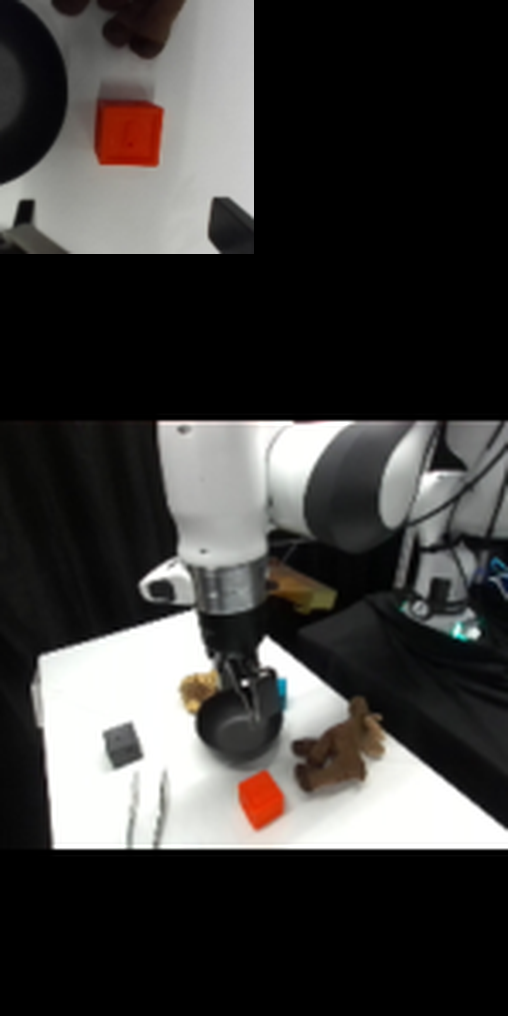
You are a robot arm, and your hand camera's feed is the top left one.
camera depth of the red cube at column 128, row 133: 30.9 centimeters.
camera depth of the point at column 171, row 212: 38.6 centimeters.
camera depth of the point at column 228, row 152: 38.5 centimeters.
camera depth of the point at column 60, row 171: 35.0 centimeters.
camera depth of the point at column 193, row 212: 39.1 centimeters.
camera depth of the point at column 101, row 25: 33.4 centimeters.
